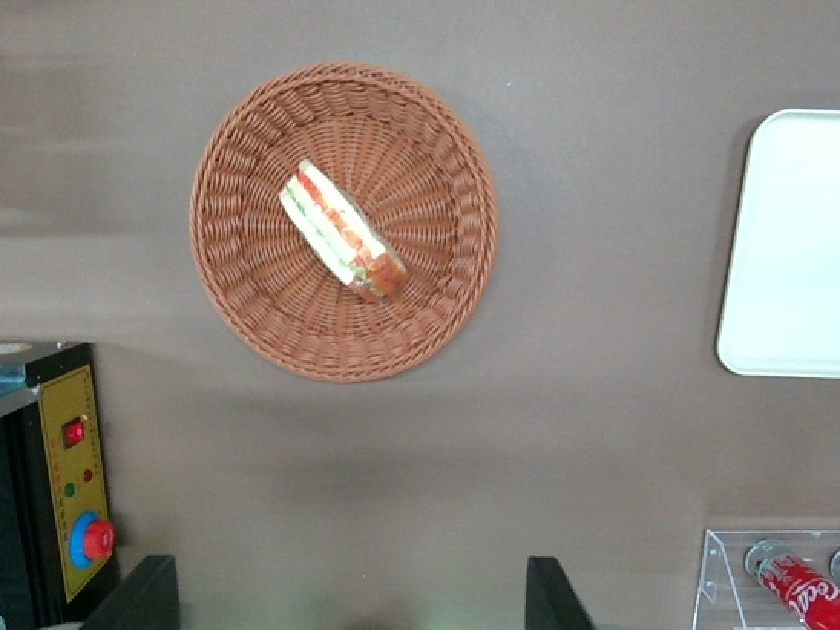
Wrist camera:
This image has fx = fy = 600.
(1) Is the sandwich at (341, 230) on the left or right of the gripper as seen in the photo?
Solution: left
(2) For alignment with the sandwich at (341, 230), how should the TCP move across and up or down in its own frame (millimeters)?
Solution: left by 38 mm, up by 117 mm
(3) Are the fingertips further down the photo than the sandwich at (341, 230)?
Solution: yes
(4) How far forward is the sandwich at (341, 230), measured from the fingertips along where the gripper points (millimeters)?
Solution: 377 mm
